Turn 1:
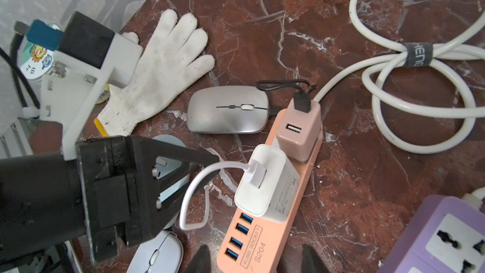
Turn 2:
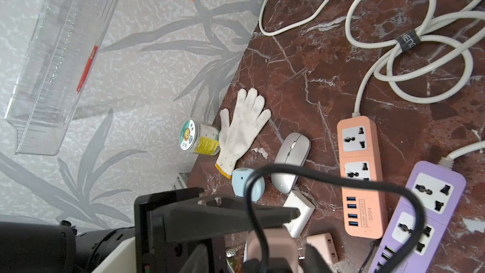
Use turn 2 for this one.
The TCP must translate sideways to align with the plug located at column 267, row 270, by 0.6 cm to the right.
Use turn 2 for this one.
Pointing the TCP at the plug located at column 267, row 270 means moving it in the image down.
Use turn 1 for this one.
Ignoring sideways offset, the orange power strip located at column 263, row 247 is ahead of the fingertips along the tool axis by 6.9 cm.
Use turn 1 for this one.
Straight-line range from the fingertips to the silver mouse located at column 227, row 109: 18.6 cm.
